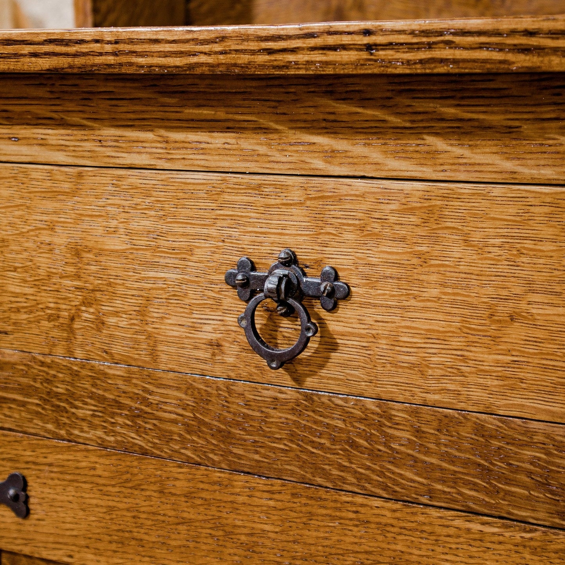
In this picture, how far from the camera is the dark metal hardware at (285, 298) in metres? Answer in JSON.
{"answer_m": 0.412}
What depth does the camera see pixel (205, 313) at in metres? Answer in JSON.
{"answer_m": 0.449}
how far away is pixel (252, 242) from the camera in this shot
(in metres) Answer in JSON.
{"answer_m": 0.435}
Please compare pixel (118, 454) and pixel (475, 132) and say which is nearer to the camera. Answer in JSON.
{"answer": "pixel (475, 132)"}
